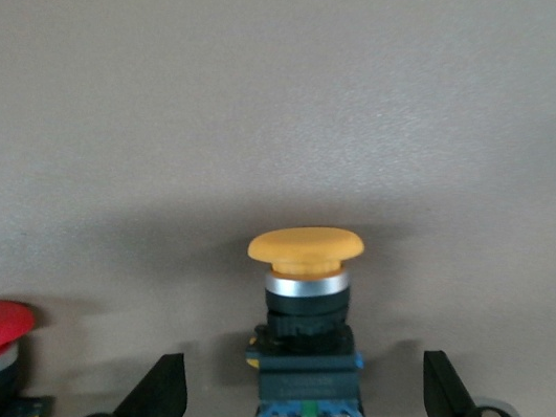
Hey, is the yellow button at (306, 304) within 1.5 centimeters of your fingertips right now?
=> No.
